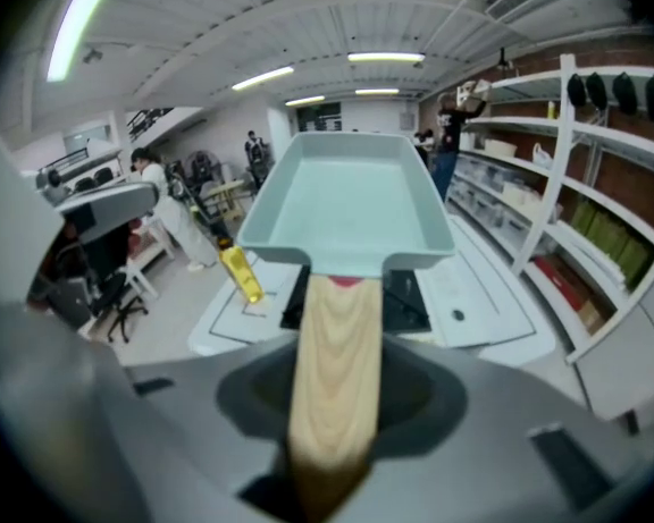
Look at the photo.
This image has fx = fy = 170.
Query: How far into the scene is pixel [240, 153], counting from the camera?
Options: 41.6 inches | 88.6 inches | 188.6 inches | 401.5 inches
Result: 188.6 inches
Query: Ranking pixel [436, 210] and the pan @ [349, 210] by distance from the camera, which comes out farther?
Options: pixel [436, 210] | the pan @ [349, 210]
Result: the pan @ [349, 210]
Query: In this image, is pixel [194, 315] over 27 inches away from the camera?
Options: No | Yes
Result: Yes
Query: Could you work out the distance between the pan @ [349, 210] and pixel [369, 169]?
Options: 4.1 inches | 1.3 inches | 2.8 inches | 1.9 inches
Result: 2.8 inches
